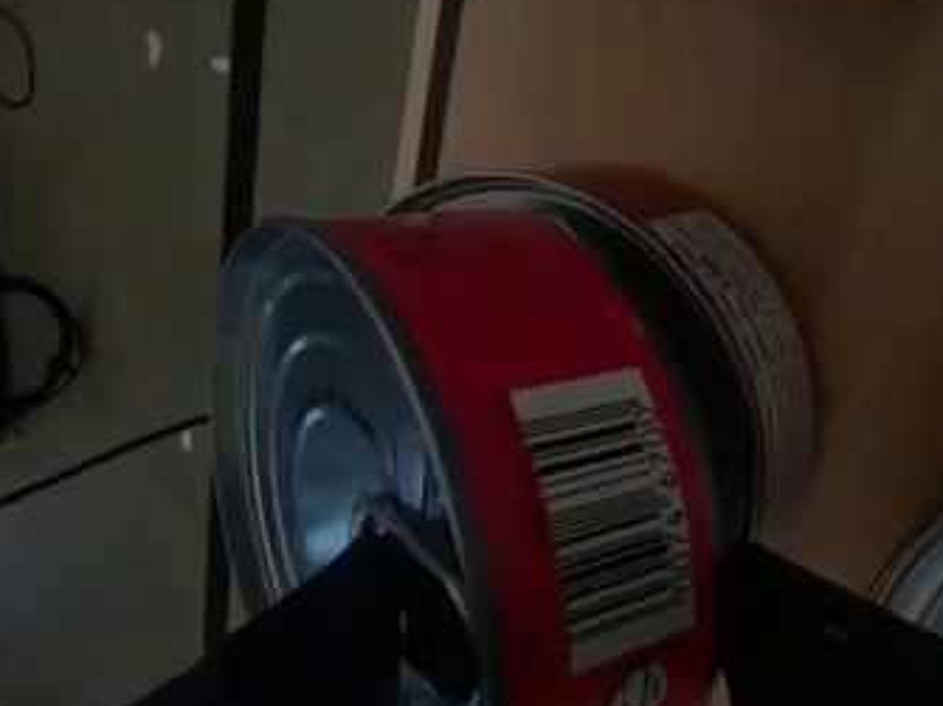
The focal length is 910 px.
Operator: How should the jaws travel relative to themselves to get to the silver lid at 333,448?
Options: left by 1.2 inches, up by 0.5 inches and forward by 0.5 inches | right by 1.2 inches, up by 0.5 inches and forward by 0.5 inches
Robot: left by 1.2 inches, up by 0.5 inches and forward by 0.5 inches
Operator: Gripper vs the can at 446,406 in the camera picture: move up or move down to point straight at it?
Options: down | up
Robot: up
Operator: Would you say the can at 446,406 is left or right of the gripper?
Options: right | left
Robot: left
